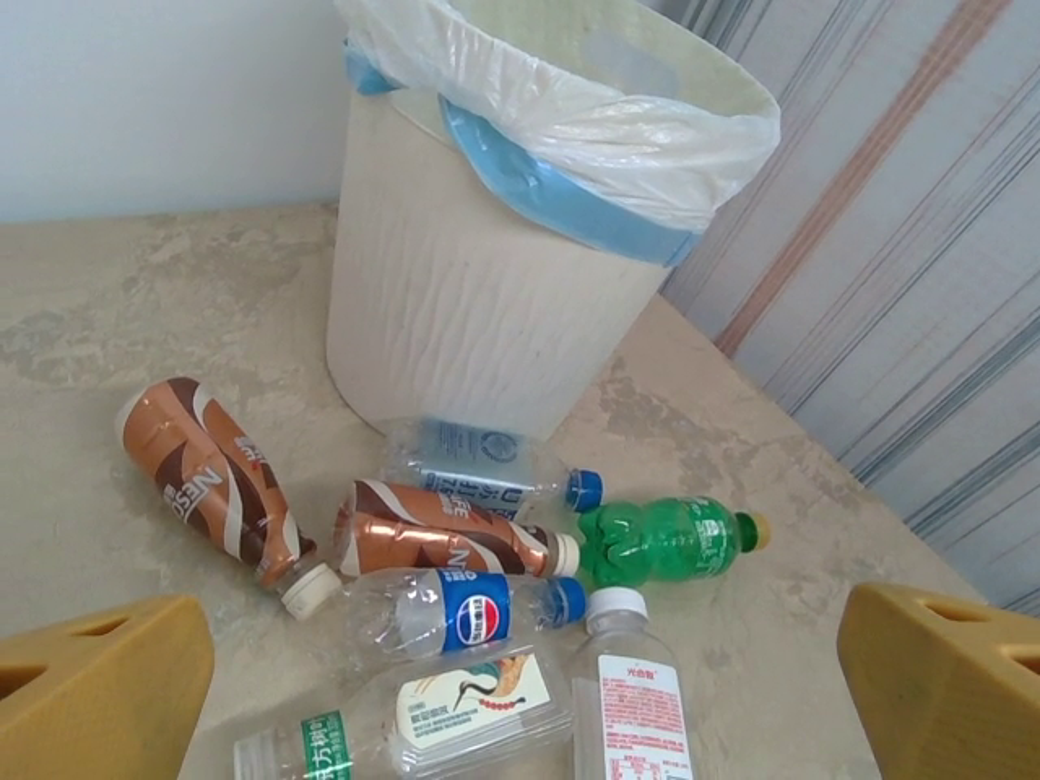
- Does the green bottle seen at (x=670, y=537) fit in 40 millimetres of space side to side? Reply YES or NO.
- NO
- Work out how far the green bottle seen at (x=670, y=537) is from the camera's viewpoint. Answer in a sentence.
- From where the picture was taken, the green bottle seen at (x=670, y=537) is about 442 millimetres away.
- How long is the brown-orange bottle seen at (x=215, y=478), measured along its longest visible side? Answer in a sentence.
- Taking its longest dimension, the brown-orange bottle seen at (x=215, y=478) measures about 161 millimetres.
